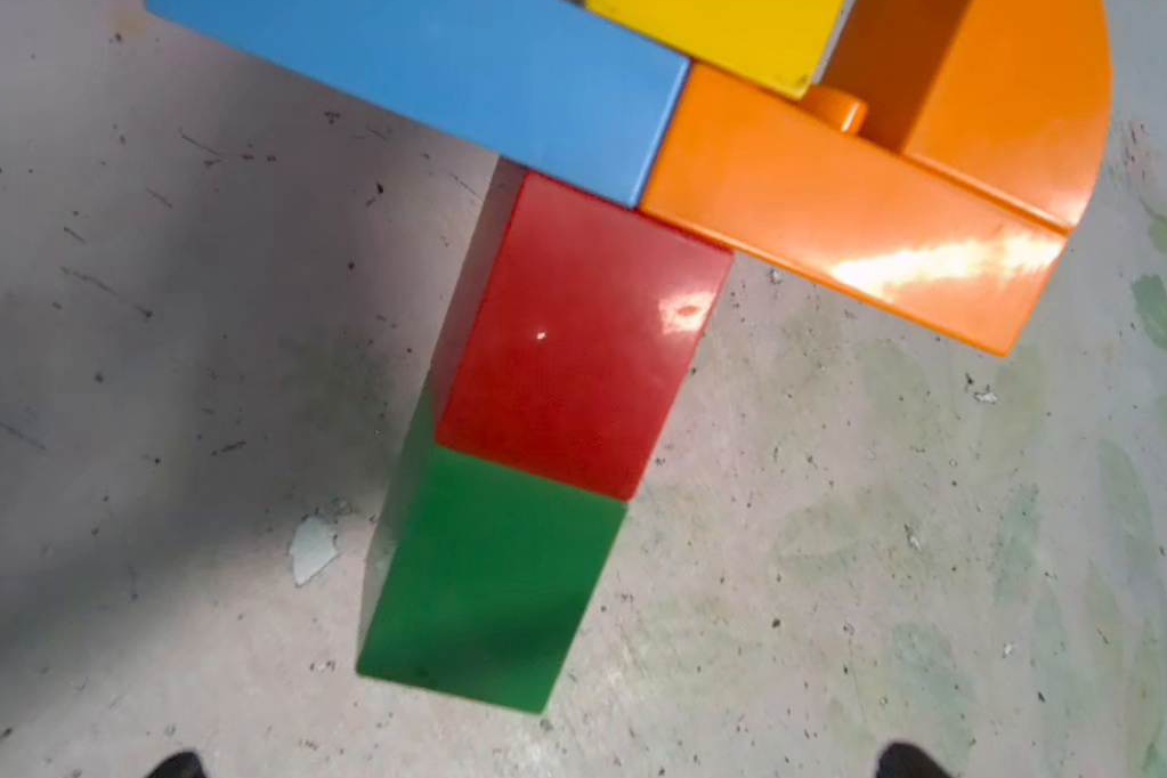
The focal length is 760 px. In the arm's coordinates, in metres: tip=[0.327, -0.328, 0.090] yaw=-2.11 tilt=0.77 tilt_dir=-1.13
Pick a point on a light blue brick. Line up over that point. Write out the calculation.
Light blue brick: at (421, 42)
Spot straight below the gripper: (371, 633)
Offset right in the image ≈ -0.021 m (as if seen from straight overhead; perspective puts the point's pixel right of the landing spot)
Offset up in the image ≈ 0.080 m
Image right, in the arm's axes = (cos(yaw), sin(yaw)) = (cos(-2.11), sin(-2.11)) = (-0.513, -0.858)
Image up, in the arm's axes = (-sin(yaw), cos(yaw)) = (0.858, -0.513)
Move = offset right · image right + offset up · image up = -0.021 · (-0.513, -0.858) + 0.080 · (0.858, -0.513) = (0.079, -0.023) m
Goal = tip + move = (0.327, -0.328) + (0.079, -0.023) = (0.406, -0.351) m
Length of the move = √(0.079² + (-0.023)²) = 0.082 m
Lined up already (within 0.02 m)? 0.082 ≥ 0.02, so no
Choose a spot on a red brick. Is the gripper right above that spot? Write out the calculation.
Red brick: at (578, 335)
Spot straight below the gripper: (371, 633)
Offset right in the image ≈ 0.005 m
Offset up in the image ≈ 0.050 m
Image right, in the arm's axes = (cos(yaw), sin(yaw)) = (cos(-2.11), sin(-2.11)) = (-0.513, -0.858)
Image up, in the arm's axes = (-sin(yaw), cos(yaw)) = (0.858, -0.513)
Move = offset right · image right + offset up · image up = 0.005 · (-0.513, -0.858) + 0.050 · (0.858, -0.513) = (0.040, -0.030) m
Goal = tip + move = (0.327, -0.328) + (0.040, -0.030) = (0.367, -0.358) m
Length of the move = √(0.040² + (-0.030)²) = 0.050 m
Lined up (within 0.02 m)? 0.050 ≥ 0.02, so no
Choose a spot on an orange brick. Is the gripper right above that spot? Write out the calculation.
Orange brick: at (989, 51)
Spot straight below the gripper: (371, 633)
Offset right in the image ≈ 0.048 m
Offset up in the image ≈ 0.083 m
Image right, in the arm's axes = (cos(yaw), sin(yaw)) = (cos(-2.11), sin(-2.11)) = (-0.513, -0.858)
Image up, in the arm's axes = (-sin(yaw), cos(yaw)) = (0.858, -0.513)
Move = offset right · image right + offset up · image up = 0.048 · (-0.513, -0.858) + 0.083 · (0.858, -0.513) = (0.047, -0.084) m
Goal = tip + move = (0.327, -0.328) + (0.047, -0.084) = (0.374, -0.412) m
Length of the move = √(0.047² + (-0.084)²) = 0.096 m
Lined up (within 0.02 m)? 0.096 ≥ 0.02, so no
